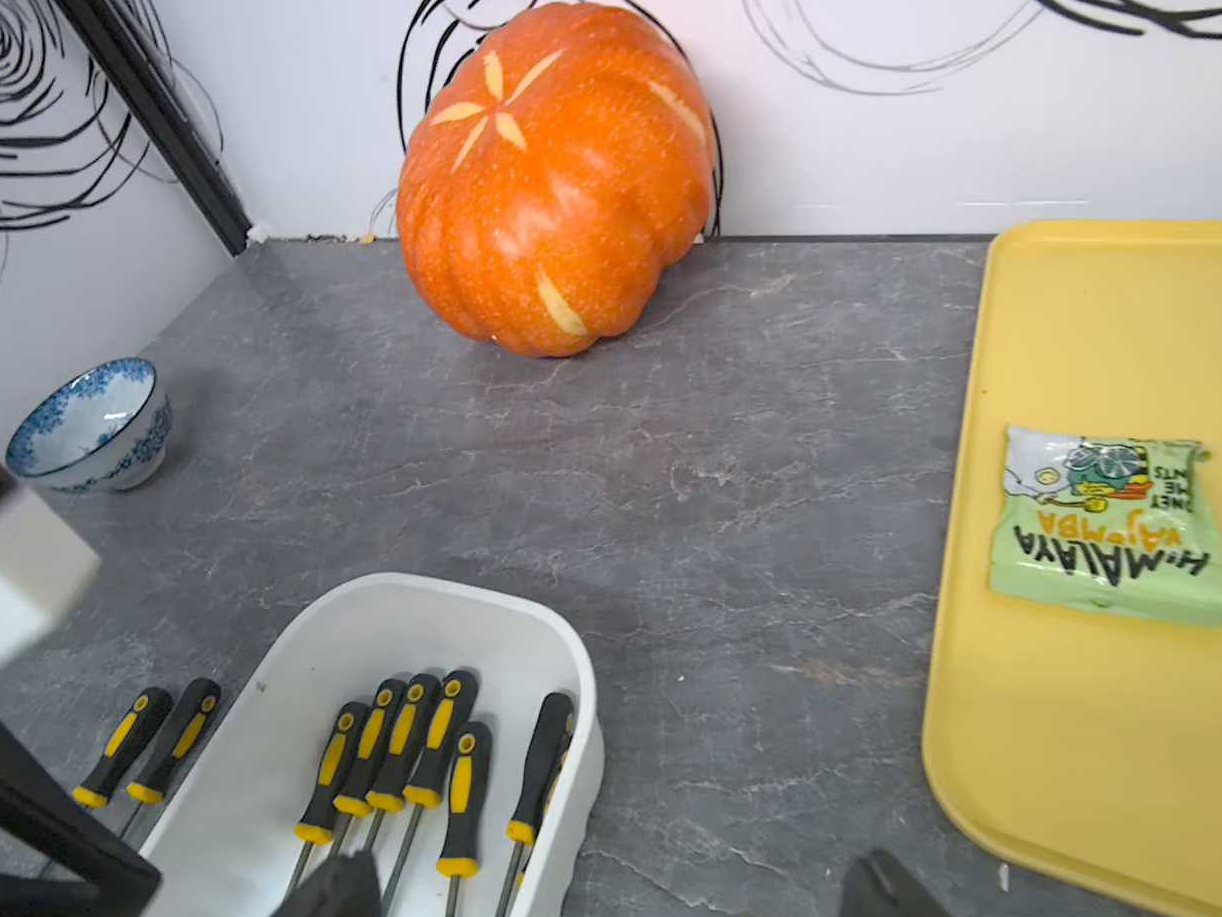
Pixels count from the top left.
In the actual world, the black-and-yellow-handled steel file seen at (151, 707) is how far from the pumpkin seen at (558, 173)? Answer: 369 mm
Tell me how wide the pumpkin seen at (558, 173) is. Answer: 194 mm
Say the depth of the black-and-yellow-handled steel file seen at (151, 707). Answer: 382 mm
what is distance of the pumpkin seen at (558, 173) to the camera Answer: 391 mm
